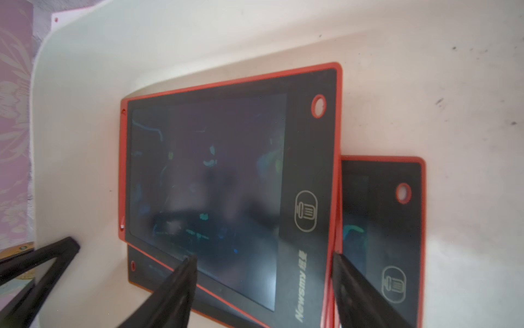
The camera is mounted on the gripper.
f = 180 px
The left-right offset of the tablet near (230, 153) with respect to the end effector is 2 cm to the left.
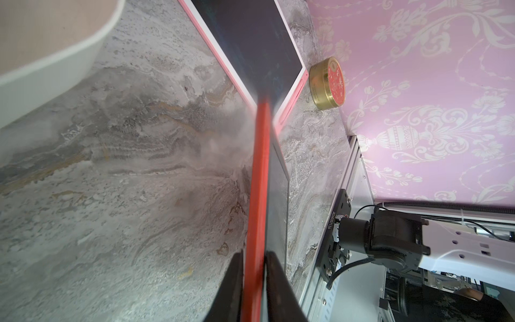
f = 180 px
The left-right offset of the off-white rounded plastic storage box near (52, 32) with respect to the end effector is 13 cm to the left.
